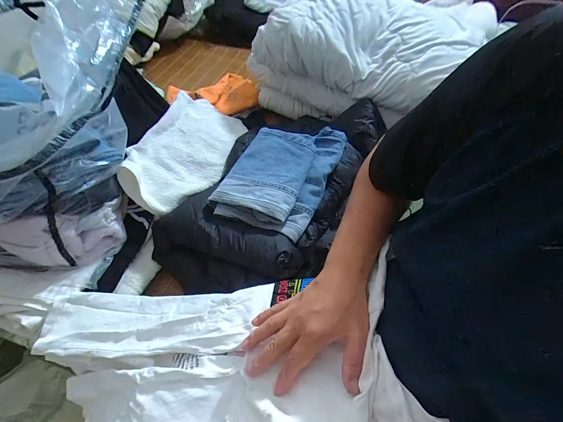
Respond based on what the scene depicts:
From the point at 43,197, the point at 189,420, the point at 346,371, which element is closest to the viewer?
the point at 346,371

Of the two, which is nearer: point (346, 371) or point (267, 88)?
point (346, 371)

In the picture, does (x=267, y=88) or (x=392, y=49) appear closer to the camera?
(x=392, y=49)

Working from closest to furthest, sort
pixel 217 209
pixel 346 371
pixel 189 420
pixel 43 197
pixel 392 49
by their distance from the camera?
1. pixel 346 371
2. pixel 189 420
3. pixel 43 197
4. pixel 217 209
5. pixel 392 49

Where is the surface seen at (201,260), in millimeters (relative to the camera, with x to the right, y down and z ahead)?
(-152, 94, 527)

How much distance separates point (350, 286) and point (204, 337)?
0.728 ft

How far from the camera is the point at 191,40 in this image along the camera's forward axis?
112.9 centimetres

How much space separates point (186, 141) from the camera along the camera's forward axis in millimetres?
634

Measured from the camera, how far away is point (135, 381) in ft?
1.298

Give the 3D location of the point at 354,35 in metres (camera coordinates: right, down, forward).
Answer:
(0.173, -0.419, 0.661)

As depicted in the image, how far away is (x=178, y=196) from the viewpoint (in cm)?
56.0

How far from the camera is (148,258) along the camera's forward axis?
0.549 meters

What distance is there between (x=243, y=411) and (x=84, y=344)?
288 millimetres

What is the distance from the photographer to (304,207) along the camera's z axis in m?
0.515

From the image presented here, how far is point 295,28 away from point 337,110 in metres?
0.220

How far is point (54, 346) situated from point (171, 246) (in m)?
0.222

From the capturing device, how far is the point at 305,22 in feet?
2.214

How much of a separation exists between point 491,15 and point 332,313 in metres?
1.392

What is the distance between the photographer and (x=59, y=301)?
44.1 centimetres

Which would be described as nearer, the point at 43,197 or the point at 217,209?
the point at 43,197

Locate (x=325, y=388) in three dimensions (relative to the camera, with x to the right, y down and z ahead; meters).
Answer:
(0.046, 0.186, 0.291)

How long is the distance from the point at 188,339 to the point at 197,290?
149 mm

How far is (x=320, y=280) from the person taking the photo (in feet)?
1.088
